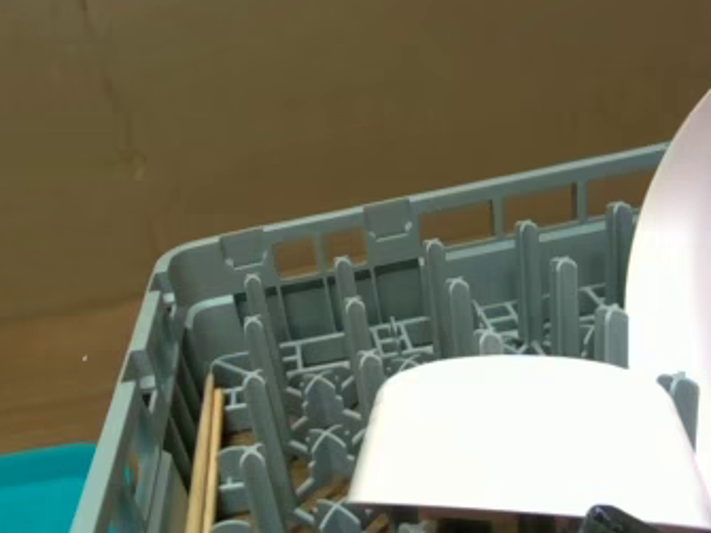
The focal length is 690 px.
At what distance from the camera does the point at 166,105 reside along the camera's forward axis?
56.0 cm

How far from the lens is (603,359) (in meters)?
0.32

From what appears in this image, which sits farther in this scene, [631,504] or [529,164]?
[529,164]

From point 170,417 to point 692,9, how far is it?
0.50 meters

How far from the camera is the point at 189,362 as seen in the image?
41.7cm

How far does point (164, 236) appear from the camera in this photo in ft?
1.99

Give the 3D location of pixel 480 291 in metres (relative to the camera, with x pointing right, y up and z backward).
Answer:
(0.078, -0.017, -0.462)

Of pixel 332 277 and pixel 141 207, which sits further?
pixel 141 207

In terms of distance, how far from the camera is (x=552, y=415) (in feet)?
0.71

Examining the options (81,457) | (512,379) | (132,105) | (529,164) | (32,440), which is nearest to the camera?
(512,379)

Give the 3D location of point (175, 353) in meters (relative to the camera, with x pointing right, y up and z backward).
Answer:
(-0.101, -0.049, -0.376)

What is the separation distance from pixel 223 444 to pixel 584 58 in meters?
0.41

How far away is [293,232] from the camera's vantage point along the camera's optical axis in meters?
0.44

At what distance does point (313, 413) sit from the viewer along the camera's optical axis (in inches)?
15.67

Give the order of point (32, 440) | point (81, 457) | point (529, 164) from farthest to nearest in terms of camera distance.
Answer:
1. point (529, 164)
2. point (32, 440)
3. point (81, 457)

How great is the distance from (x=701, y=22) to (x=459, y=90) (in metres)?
0.18

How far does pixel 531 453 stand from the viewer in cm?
20.7

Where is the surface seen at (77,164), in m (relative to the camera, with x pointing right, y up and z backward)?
(-0.241, 0.089, -0.572)

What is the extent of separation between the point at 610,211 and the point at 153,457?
0.979ft

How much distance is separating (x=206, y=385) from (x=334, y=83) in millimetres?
276

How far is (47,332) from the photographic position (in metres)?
0.59

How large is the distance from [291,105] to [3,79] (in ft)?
0.79

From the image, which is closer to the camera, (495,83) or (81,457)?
(81,457)
